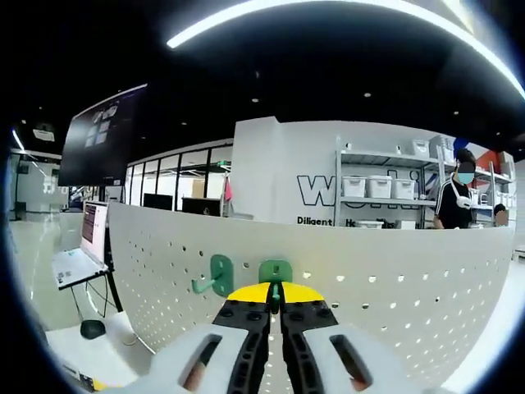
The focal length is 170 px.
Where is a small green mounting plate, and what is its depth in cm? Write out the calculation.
Pixel: (274, 271)
Opposite edges: (259, 271), (292, 271)
Size in pixels = 292 - 259 = 33 px
Physical size ≈ 2.4 cm
Distance from the camera = focal length × physical size / size in pixels = 170 × 2.4 / 33 = 12.4 cm
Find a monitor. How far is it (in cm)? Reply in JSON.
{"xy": [161, 201], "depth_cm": 260.5}
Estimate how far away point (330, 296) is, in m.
0.117
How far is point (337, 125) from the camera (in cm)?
239.0
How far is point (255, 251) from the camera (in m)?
0.138
